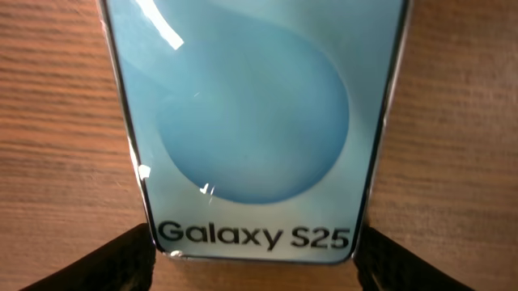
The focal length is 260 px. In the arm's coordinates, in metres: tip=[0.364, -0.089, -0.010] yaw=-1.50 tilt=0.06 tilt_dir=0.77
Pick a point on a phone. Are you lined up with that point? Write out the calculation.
Phone: at (256, 78)
Spot straight below the gripper: (256, 239)
Offset right in the picture ≈ 0.000 m
Offset up in the picture ≈ 0.058 m
Picture right, in the arm's axes = (cos(yaw), sin(yaw)) = (cos(-1.50), sin(-1.50)) = (0.071, -0.997)
Picture up, in the arm's axes = (-sin(yaw), cos(yaw)) = (0.997, 0.071)
Move = offset right · picture right + offset up · picture up = 0.000 · (0.071, -0.997) + 0.058 · (0.997, 0.071) = (0.058, 0.004) m
New position = tip + move = (0.364, -0.089) + (0.058, 0.004) = (0.422, -0.085) m
Length of the move = √(0.058² + 0.004²) = 0.058 m
Lined up (within 0.02 m)? 0.058 ≥ 0.02, so no
